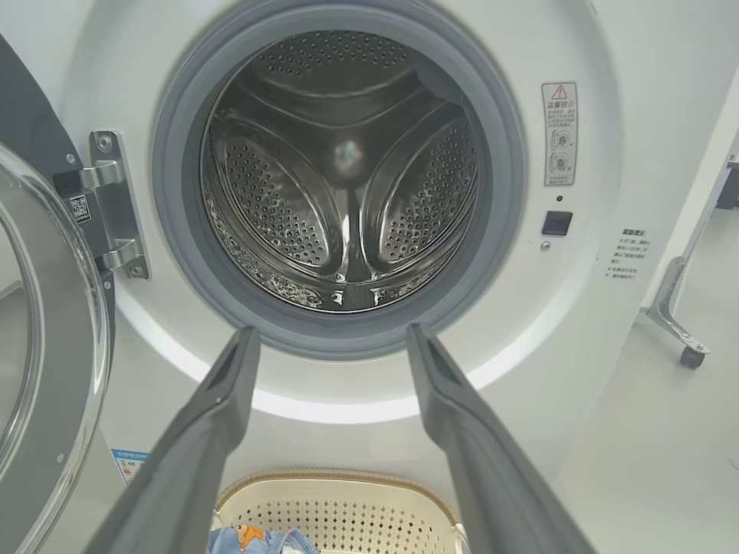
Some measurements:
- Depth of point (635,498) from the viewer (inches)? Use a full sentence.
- Point (635,498) appears at a camera distance of 24.4 inches.
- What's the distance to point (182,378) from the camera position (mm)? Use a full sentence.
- Point (182,378) appears at a camera distance of 389 millimetres.
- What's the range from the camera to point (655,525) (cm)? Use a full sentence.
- The range from the camera to point (655,525) is 57.9 centimetres.
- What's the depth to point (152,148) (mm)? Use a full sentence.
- Along the camera's viewing axis, point (152,148) is 317 millimetres out.
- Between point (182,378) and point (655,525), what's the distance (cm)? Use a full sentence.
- The estimated distance from point (655,525) to point (182,378) is 71.2 centimetres.
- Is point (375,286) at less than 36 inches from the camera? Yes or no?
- yes
